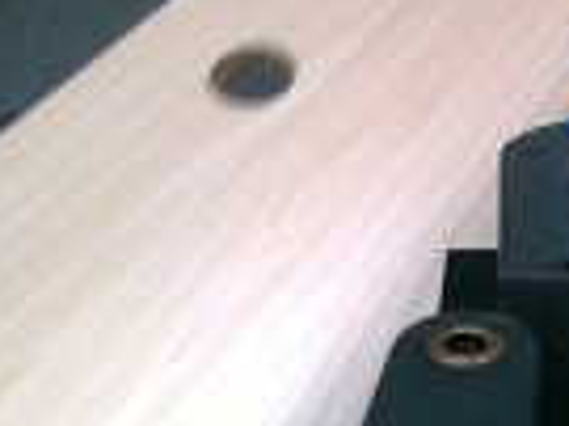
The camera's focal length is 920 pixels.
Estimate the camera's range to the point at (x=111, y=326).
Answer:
46 cm
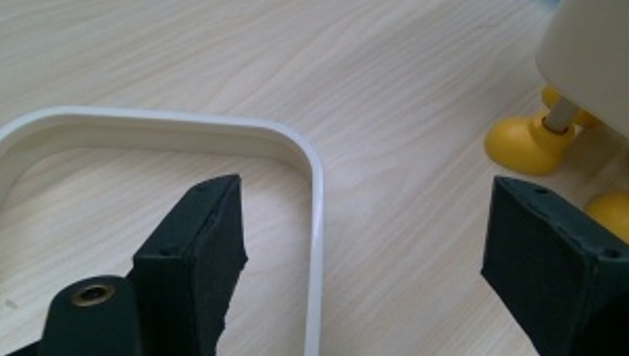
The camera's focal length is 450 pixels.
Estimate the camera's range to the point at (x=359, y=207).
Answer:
26 cm
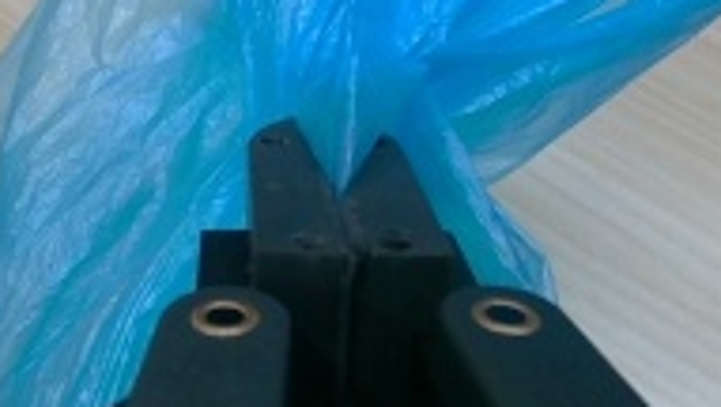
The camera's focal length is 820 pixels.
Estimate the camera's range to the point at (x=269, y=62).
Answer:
13 cm
